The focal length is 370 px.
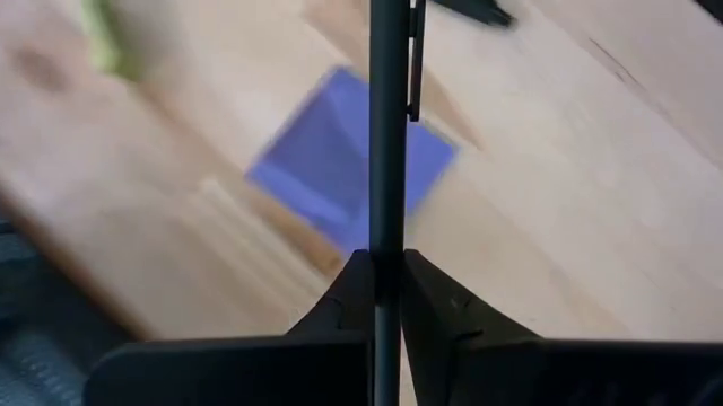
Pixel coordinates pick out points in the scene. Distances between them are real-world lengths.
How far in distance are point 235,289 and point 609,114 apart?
213 mm

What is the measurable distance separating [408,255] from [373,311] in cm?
3.4

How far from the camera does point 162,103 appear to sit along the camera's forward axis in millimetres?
197

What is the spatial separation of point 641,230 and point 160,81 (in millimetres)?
262

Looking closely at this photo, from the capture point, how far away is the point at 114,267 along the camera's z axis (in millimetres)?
200

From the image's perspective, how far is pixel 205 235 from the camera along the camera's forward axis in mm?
196

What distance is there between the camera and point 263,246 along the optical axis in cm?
19.4

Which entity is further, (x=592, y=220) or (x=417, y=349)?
(x=592, y=220)

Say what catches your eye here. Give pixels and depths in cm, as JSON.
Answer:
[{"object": "dark pen", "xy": [388, 135], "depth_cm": 9.4}, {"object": "shaft", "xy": [388, 231], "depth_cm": 9.9}]

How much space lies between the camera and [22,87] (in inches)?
7.96

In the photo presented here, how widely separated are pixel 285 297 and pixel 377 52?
5.59 inches

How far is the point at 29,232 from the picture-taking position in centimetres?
20.3

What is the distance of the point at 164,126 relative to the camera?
197mm

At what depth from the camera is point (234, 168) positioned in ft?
0.639

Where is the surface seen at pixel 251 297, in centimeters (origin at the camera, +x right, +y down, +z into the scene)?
(-6.0, 4.9, 19.5)

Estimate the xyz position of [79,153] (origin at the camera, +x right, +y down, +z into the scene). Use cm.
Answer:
(-15.8, -2.9, 20.0)

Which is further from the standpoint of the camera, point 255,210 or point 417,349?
point 255,210
